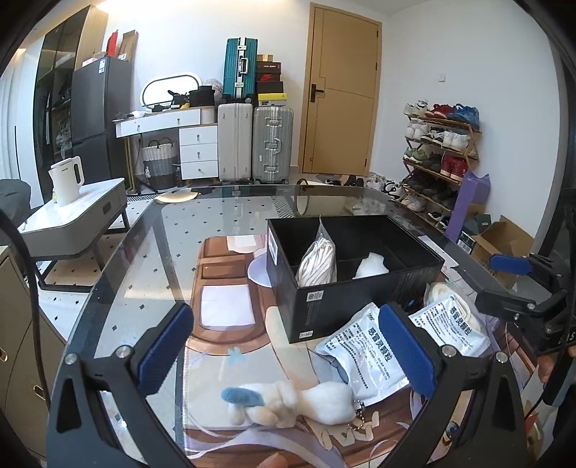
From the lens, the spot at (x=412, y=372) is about 6.5 cm away.
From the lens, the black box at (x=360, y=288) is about 17.3 cm away.
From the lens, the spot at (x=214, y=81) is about 159.3 cm away.
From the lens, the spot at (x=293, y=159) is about 236.7 cm away.
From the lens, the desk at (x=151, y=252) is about 30.3 cm away.
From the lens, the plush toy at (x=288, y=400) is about 11.8 cm away.
